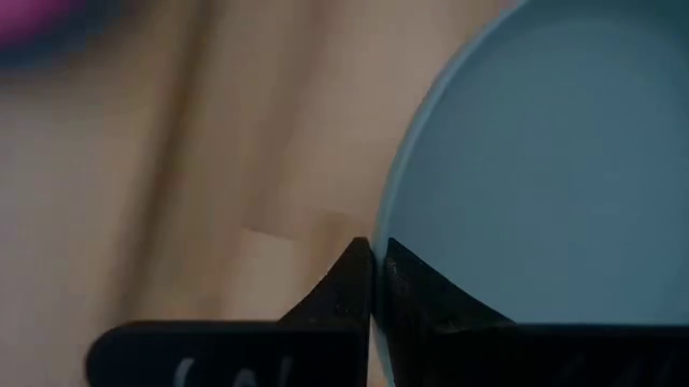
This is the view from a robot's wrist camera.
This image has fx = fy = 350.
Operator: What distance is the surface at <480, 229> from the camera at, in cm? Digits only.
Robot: 12.2
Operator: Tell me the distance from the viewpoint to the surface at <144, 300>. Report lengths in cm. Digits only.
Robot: 21.0
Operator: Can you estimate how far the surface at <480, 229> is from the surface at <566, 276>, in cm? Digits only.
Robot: 4.4
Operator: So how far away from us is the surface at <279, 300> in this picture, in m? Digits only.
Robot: 0.214
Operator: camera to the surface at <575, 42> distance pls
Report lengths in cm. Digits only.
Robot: 11.8
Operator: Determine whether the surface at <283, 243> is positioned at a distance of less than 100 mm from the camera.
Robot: no
